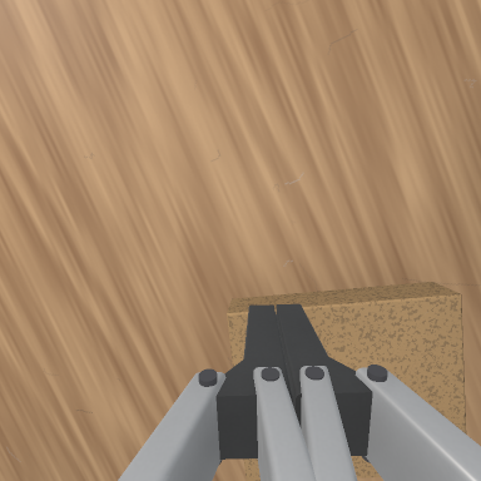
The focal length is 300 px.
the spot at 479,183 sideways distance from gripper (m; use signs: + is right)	+0.097
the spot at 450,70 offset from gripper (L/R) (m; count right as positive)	+0.081
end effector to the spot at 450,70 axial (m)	0.045
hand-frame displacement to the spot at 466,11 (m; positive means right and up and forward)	[+0.086, +0.126, +0.048]
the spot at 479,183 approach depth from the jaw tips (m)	0.037
